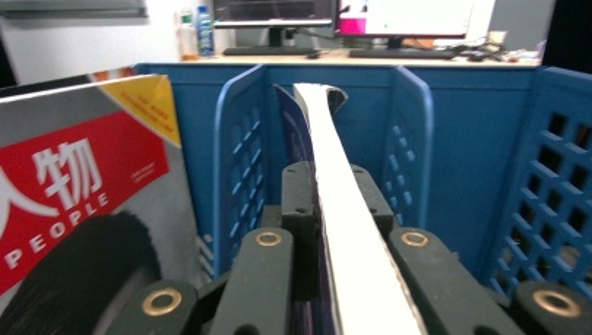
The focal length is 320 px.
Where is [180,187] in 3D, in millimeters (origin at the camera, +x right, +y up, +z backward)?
(-83, -15, -228)

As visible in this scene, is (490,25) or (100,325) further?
(490,25)

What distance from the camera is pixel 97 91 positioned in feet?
0.534

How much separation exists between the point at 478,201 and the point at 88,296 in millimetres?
239

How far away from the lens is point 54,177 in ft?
0.449

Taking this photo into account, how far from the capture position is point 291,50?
148.7cm

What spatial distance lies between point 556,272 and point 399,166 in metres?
0.098

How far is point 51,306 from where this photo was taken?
132 mm

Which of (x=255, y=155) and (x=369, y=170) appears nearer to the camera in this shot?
(x=255, y=155)

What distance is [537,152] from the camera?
18.3cm

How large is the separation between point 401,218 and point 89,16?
1.518m

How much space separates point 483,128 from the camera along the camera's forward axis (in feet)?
0.652

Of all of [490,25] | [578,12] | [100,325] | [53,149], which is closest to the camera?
[53,149]

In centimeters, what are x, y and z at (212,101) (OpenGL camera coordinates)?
(-5.6, 4.4, -21.1)

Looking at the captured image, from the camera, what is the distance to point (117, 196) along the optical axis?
17.4 centimetres

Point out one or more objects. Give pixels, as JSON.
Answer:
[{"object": "magazine", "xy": [336, 212]}]

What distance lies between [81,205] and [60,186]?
1.4 centimetres

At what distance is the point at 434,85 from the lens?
192mm
